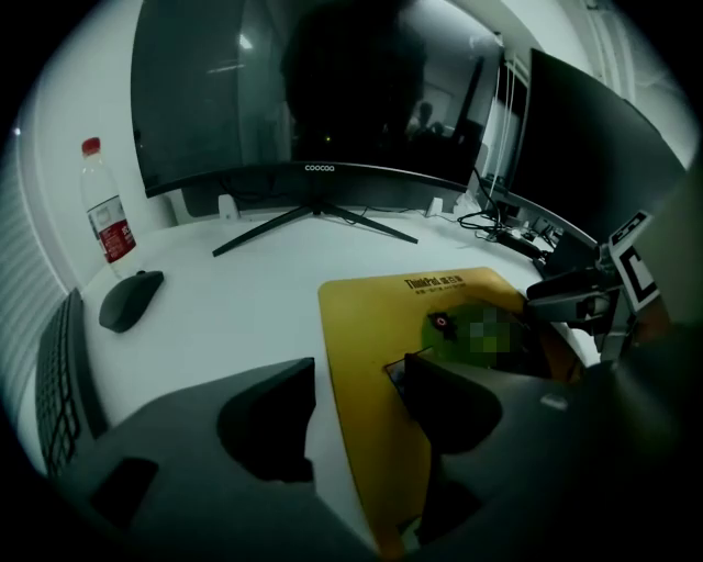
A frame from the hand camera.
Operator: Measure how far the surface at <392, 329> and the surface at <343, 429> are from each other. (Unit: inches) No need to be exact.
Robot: 3 in
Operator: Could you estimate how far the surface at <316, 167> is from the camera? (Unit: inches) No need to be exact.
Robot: 9 in
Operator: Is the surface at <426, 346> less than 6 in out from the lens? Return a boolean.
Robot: true
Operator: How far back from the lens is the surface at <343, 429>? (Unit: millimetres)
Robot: 78 mm
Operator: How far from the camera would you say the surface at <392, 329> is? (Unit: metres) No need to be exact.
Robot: 0.14 m
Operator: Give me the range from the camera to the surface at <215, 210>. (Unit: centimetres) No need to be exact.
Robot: 30 cm
